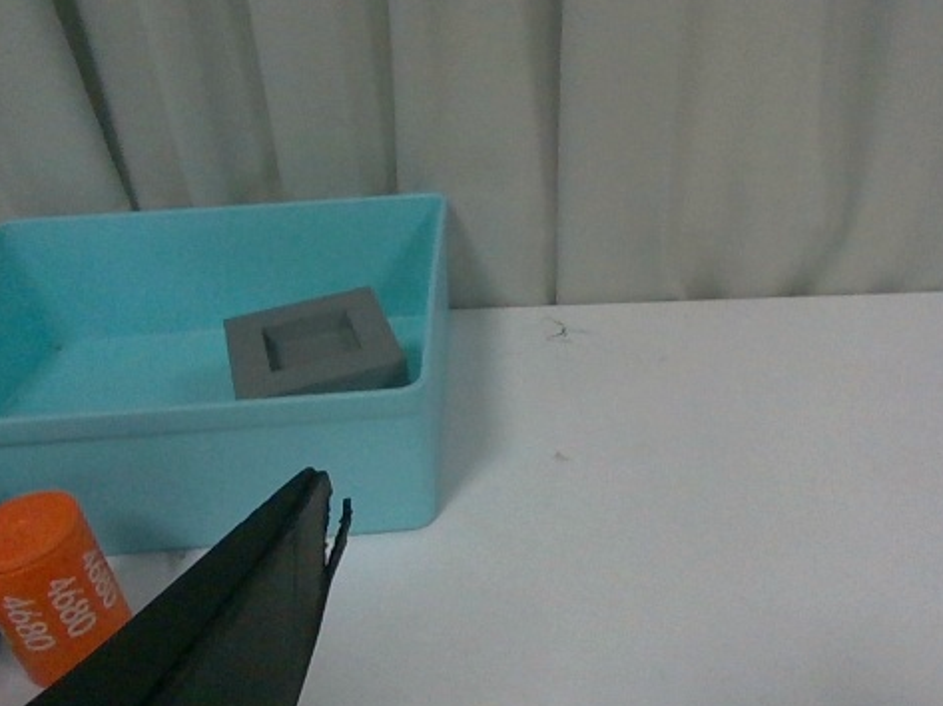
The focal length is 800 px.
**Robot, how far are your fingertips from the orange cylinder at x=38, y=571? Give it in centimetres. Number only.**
32.8

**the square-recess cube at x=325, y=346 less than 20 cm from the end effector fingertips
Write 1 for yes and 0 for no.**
0

